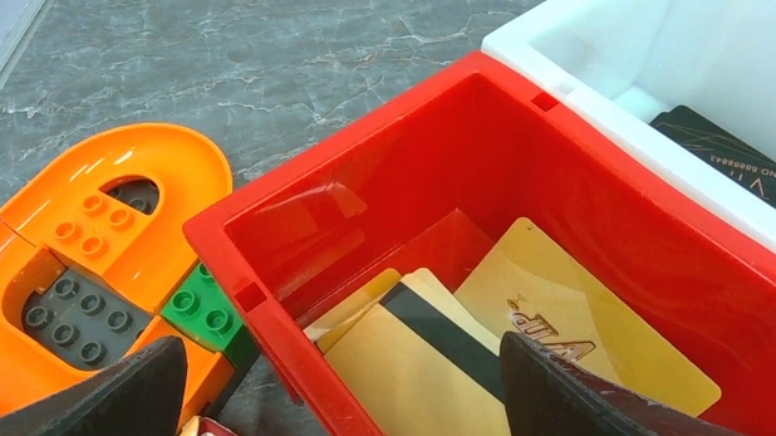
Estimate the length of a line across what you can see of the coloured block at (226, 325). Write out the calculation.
Actual size ≈ 3.7 cm
Edge pixels: (180, 288), (256, 349)
Apparent size = sqrt((256 - 180)^2 + (349 - 288)^2) = 97 px
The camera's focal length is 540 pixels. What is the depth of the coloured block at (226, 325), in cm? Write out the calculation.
Distance from the camera = focal length * actual size / apparent size = 540 * 3.7 / 97 = 20.6 cm
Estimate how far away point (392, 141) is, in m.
0.181
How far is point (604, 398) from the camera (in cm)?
9.7
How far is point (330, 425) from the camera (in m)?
0.126
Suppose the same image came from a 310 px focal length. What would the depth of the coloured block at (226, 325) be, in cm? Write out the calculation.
Distance from the camera = focal length * actual size / apparent size = 310 * 3.7 / 97 = 11.8 cm
